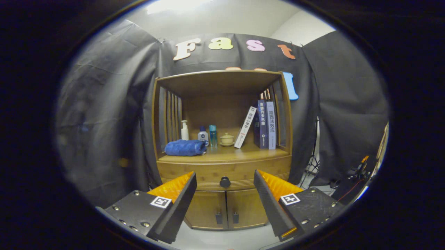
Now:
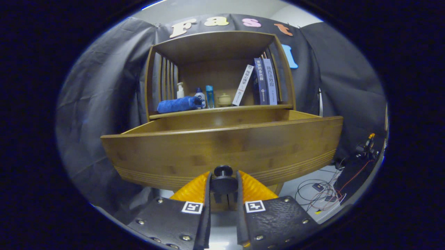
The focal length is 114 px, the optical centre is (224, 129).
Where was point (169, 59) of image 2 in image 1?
[173, 93]
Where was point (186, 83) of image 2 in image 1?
[189, 118]
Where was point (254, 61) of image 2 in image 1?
[257, 104]
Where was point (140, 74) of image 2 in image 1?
[143, 101]
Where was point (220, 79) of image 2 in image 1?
[223, 115]
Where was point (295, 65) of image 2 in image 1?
[295, 96]
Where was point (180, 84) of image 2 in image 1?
[184, 121]
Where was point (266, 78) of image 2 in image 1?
[268, 124]
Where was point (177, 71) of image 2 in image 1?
[180, 103]
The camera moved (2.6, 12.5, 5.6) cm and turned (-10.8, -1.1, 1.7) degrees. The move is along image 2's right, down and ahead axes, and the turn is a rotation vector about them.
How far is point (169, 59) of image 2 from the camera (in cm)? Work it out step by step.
Same point in image 1: (173, 93)
Lens distortion: too large to triangulate
Depth by eye ≈ 46.7 cm
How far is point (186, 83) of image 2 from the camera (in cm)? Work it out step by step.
Same point in image 1: (189, 118)
Lens distortion: too large to triangulate
Depth by eye ≈ 65.3 cm
